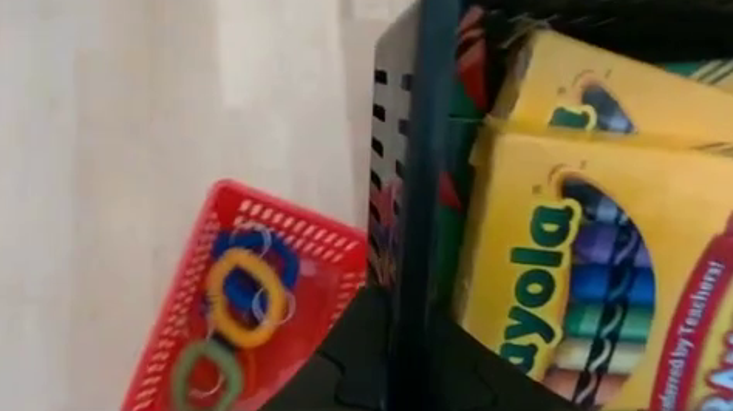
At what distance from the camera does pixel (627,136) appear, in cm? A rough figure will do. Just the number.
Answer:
10
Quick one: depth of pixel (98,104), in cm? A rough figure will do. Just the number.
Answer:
33
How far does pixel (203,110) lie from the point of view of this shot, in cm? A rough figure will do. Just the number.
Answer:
35
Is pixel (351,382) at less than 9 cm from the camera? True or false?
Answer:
true
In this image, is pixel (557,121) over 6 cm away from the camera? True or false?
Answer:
true
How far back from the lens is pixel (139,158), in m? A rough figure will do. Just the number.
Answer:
0.33
